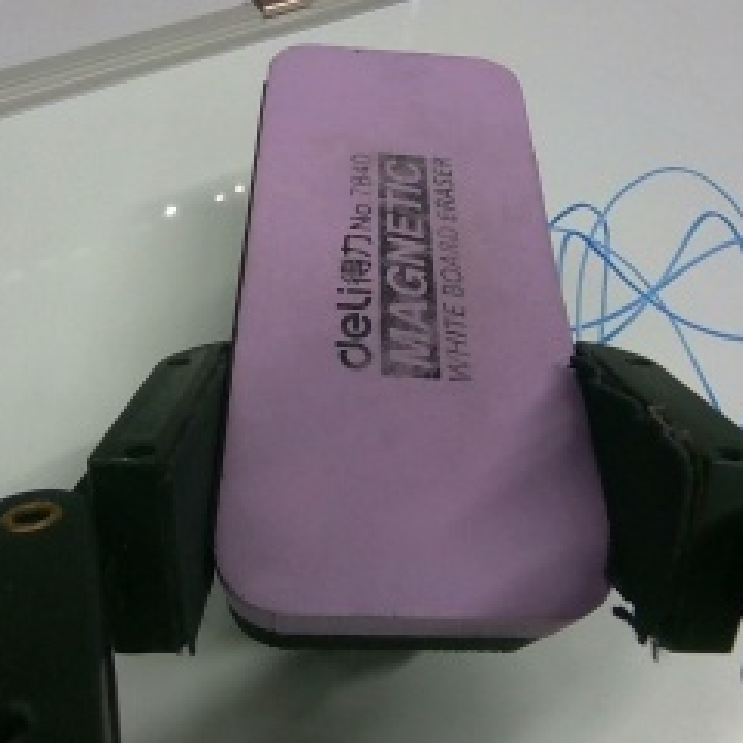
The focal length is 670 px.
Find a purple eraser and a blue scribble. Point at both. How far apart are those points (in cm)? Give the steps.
Purple eraser: at (413, 515), depth ≈ 7.9 cm
Blue scribble: at (614, 286), depth ≈ 17.4 cm
Gap across the image ≈ 7.4 cm
Depth gap = 17.4 - 7.9 = 9.5 cm
Straight-line distance = sqrt(gap across the image^2 + depth gap^2) = sqrt(7.4^2 + 9.5^2) = 12.0 cm
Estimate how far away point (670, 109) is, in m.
0.216
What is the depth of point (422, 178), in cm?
10.4
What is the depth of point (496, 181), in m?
0.105
